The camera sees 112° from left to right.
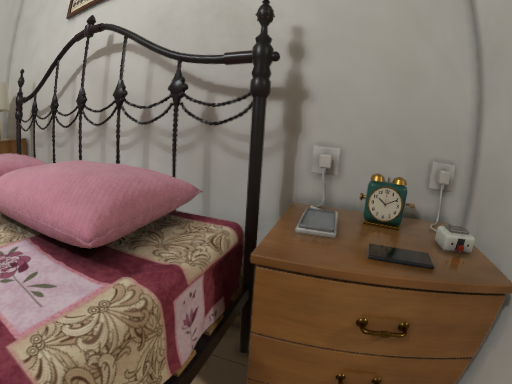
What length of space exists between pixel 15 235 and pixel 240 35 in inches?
35.49

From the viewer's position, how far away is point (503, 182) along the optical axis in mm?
459

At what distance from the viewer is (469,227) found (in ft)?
2.05

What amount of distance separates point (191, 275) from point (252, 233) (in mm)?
312

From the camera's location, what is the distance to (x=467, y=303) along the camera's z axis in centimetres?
34.3

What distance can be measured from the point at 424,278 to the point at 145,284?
0.47 meters

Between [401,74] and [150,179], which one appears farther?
[401,74]

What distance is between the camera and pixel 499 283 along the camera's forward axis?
317mm

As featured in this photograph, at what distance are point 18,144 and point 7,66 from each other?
98.0 centimetres

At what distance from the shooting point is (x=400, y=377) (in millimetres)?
409

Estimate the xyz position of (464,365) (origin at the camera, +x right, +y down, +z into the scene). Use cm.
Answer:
(45.8, 38.1, 35.6)

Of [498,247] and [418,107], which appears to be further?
[418,107]

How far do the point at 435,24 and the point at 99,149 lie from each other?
1.45 m

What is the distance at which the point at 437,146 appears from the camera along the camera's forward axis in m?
0.66

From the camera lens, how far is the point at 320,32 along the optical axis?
2.311ft

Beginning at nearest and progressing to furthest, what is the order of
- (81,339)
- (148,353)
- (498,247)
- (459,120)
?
(81,339), (148,353), (498,247), (459,120)

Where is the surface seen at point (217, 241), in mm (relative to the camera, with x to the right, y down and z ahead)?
(-88, 114, 592)

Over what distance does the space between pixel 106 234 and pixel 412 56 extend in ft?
2.98

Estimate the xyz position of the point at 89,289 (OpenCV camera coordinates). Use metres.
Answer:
(-0.261, 0.153, 0.335)

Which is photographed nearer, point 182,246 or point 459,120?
point 182,246

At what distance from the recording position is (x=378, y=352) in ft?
1.36

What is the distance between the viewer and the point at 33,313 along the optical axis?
0.25m

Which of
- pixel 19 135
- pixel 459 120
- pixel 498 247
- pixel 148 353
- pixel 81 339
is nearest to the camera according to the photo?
pixel 81 339
